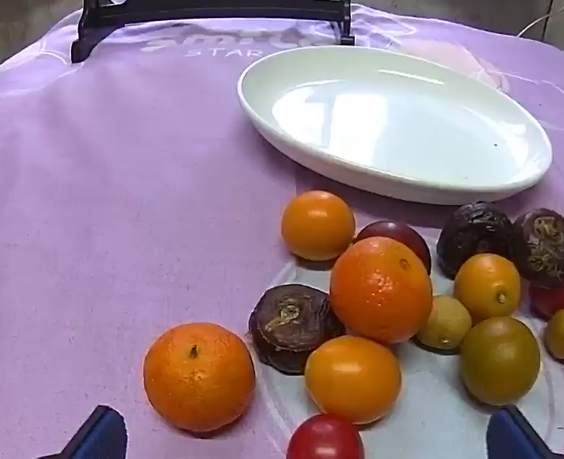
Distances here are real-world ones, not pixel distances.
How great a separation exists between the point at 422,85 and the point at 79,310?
373 millimetres

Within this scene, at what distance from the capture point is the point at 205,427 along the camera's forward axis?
15.3 centimetres

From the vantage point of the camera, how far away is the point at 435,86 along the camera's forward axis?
41.6cm

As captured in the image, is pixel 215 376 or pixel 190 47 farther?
pixel 190 47

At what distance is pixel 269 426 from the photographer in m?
0.17

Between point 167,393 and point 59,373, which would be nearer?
point 167,393

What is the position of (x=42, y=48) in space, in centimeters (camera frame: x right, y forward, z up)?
(-33.5, 51.9, 26.3)

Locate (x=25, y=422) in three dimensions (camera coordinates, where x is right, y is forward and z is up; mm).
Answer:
(-116, 159, -81)

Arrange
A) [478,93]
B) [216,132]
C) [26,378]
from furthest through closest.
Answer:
[478,93], [216,132], [26,378]

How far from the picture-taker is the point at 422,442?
0.525 ft

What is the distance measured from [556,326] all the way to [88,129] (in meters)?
0.37

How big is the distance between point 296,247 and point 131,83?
11.42 inches

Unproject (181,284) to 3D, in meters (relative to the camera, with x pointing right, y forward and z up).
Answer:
(-0.052, 0.224, -0.028)

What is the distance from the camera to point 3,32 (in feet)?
3.57

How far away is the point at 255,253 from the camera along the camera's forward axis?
0.795ft

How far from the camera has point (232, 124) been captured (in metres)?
0.35

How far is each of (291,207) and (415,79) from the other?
0.27 metres

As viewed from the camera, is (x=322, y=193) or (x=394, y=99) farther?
(x=394, y=99)

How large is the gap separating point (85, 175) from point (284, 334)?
0.662ft

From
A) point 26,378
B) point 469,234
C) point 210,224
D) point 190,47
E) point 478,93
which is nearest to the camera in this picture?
point 26,378

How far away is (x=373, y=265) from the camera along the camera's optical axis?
16.5 cm

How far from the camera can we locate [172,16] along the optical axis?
1.794 ft

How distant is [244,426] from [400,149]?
23.9cm
